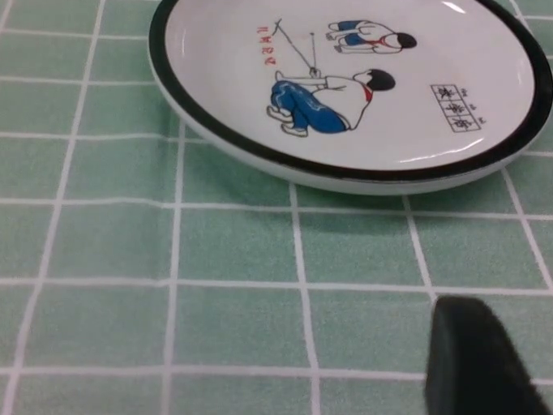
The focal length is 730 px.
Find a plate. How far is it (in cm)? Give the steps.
Pixel: (348, 68)
Opposite edges: (149, 42), (552, 100)
Span in the image = √((552 - 149)² + (100 - 42)²) = 407 px
True span ≈ 18.8 cm
Distance from the camera = focal length × true span / span in the image = 730 × 18.8 / 407 = 33.7 cm
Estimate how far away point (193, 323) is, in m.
0.26
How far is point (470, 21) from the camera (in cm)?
39.5
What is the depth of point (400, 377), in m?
0.25
